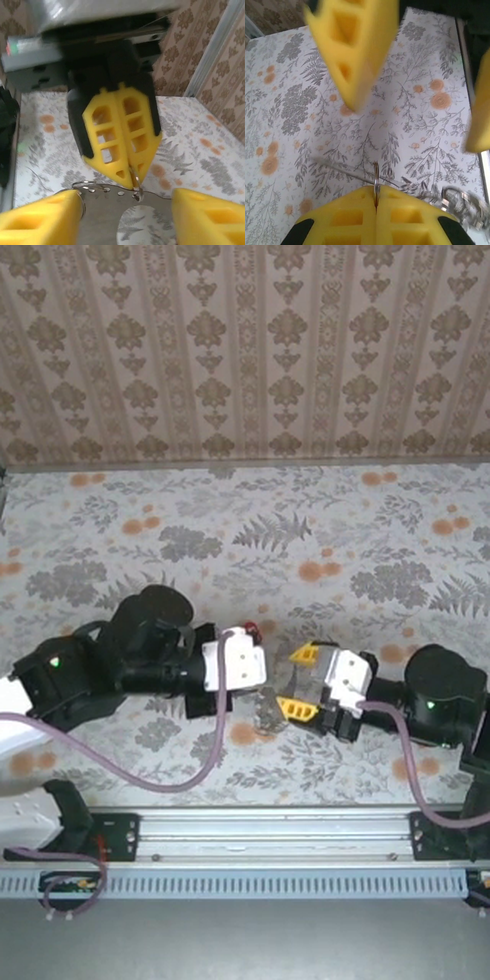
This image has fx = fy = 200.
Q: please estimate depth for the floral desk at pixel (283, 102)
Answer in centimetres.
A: 53.8
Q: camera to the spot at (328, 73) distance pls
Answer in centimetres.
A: 53.4
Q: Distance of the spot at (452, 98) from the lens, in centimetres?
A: 39.1
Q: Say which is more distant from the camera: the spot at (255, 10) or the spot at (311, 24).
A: spot at (255, 10)
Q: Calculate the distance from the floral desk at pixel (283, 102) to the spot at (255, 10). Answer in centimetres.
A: 43.5
